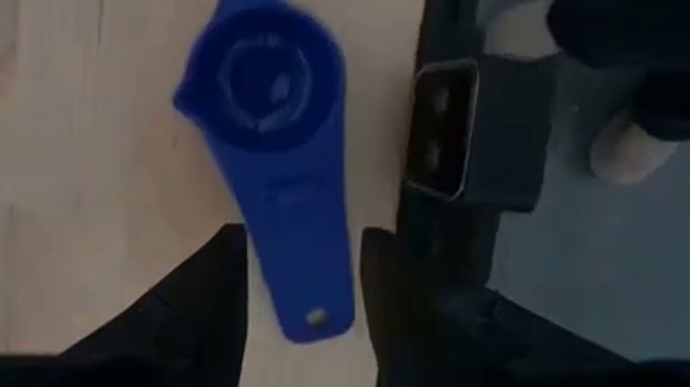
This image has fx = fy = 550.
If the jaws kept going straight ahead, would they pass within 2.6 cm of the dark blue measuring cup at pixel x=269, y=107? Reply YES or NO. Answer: YES
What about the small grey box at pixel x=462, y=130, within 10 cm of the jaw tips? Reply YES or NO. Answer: YES
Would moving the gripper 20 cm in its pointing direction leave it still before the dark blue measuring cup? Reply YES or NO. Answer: NO
